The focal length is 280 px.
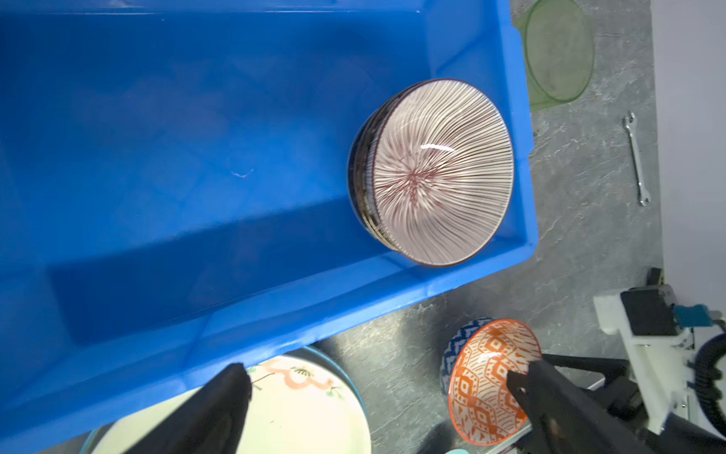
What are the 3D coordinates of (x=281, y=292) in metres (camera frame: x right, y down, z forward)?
(-0.067, 0.051, 0.243)

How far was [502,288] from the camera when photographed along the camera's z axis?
33.7 cm

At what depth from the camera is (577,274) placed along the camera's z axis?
1.226ft

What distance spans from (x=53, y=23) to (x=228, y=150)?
0.13 m

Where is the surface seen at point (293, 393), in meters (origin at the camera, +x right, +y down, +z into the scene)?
(-0.056, 0.126, 0.236)

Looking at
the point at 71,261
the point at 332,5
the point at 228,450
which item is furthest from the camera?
the point at 332,5

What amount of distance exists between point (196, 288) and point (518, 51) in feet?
1.01

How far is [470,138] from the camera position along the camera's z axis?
0.20 m

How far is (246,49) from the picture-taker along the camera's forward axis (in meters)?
0.24

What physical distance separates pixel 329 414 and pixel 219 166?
21.3cm

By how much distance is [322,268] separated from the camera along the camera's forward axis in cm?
26.6

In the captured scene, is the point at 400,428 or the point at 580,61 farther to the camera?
the point at 400,428

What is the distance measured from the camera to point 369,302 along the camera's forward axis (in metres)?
0.18

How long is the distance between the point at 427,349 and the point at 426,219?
0.17 metres

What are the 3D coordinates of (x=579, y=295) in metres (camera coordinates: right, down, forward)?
(0.305, 0.090, 0.378)

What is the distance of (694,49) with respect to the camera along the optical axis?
0.36 metres

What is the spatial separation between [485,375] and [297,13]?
0.39m

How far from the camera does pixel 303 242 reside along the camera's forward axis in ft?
0.85

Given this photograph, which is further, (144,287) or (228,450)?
(144,287)

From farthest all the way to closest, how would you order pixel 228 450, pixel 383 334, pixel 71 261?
pixel 383 334, pixel 71 261, pixel 228 450

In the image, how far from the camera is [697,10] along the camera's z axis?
1.159 ft

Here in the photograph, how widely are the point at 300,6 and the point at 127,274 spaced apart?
244 millimetres

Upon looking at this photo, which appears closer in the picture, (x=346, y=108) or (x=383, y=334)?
(x=346, y=108)
